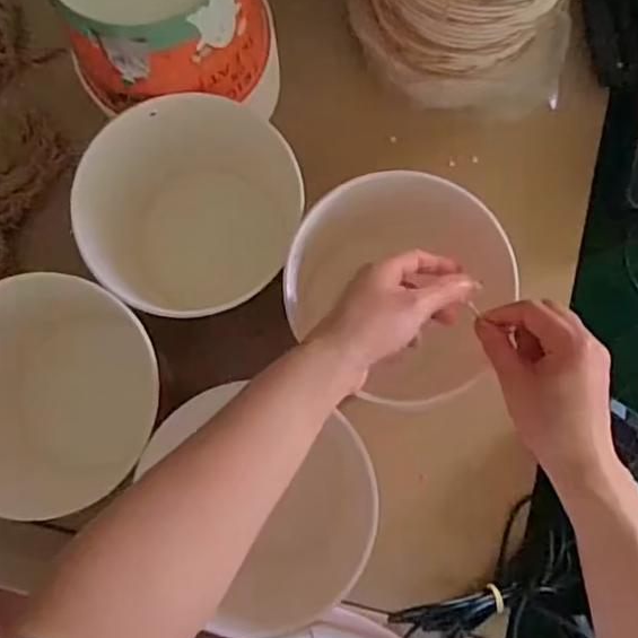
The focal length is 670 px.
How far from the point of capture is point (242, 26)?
46.8 cm

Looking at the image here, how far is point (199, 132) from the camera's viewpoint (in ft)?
1.548

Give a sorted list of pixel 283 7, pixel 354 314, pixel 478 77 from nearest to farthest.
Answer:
pixel 354 314 < pixel 478 77 < pixel 283 7

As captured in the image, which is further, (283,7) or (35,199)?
(283,7)

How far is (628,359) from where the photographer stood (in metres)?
0.603

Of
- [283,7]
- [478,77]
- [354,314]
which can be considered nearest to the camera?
[354,314]

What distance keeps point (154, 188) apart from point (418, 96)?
0.271 metres

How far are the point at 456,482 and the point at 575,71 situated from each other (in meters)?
0.375

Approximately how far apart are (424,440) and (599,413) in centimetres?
19.8

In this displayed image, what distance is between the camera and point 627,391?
1.966ft

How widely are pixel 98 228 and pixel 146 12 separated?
0.485ft

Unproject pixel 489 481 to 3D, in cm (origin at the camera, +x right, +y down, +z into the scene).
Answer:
(14.7, 13.7, 58.5)

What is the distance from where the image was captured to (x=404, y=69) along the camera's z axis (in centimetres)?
60.2

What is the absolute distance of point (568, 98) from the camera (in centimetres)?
57.1

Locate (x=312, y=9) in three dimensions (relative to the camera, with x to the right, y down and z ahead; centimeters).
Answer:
(-0.7, -34.9, 73.4)

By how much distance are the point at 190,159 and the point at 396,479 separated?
0.316 metres

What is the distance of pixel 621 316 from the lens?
1.991 ft

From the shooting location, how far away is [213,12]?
1.394 feet

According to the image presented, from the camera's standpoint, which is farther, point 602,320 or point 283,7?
point 283,7

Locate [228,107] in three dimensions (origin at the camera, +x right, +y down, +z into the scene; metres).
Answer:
(-0.064, -0.152, 0.471)

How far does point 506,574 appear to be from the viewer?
0.574 metres

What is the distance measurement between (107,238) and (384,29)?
0.310m

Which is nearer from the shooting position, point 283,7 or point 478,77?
point 478,77
